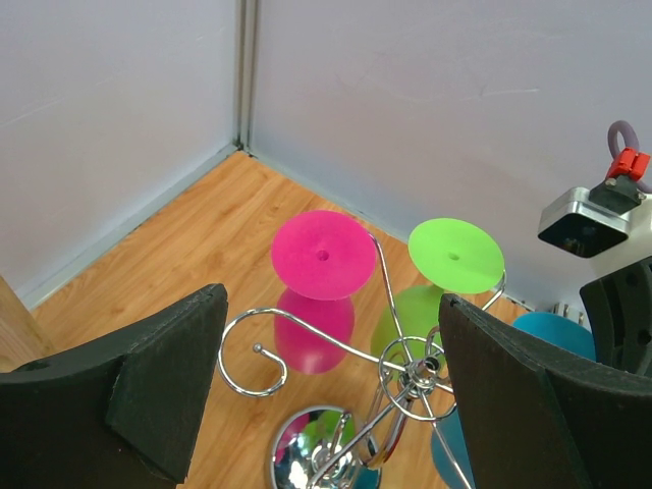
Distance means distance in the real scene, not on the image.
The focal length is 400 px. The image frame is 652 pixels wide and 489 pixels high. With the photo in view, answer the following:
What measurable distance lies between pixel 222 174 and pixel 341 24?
349 millimetres

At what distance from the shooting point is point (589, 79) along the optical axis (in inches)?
19.94

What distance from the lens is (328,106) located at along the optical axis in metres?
0.728

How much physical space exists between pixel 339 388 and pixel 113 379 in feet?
1.730

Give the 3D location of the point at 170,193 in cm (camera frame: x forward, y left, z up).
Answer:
(73.1, 29.8, 10.2)

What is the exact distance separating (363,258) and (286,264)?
0.054 meters

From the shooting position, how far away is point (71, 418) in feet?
0.208

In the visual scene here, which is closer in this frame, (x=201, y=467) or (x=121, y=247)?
(x=201, y=467)

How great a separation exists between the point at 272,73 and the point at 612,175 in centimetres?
63.7

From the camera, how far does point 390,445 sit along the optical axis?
277mm

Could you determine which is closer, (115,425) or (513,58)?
(115,425)

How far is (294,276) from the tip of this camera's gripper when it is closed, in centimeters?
12.7

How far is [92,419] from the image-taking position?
0.069 metres

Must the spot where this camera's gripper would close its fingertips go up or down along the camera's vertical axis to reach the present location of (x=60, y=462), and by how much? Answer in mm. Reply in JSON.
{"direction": "down", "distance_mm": 17}

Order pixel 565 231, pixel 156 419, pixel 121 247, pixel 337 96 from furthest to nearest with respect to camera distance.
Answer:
pixel 337 96
pixel 121 247
pixel 565 231
pixel 156 419

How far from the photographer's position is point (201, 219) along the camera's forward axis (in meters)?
0.702

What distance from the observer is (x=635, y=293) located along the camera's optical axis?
0.718 feet

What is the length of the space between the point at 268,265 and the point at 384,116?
32.4 cm

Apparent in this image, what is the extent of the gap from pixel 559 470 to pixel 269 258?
630mm

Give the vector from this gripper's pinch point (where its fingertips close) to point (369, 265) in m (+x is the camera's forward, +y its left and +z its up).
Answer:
(0.133, -0.027, 0.006)

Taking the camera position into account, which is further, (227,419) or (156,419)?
(227,419)

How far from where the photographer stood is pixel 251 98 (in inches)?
31.18

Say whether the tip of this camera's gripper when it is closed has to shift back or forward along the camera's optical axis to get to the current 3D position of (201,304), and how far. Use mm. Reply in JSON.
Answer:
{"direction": "back", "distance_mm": 26}

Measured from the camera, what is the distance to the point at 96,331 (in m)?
0.547

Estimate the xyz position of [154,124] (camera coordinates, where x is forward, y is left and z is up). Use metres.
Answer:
(0.630, 0.284, 0.197)

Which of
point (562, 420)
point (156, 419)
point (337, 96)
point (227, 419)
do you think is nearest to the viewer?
point (562, 420)

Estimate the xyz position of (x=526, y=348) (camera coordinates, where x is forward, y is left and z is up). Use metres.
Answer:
(0.091, -0.045, -0.023)
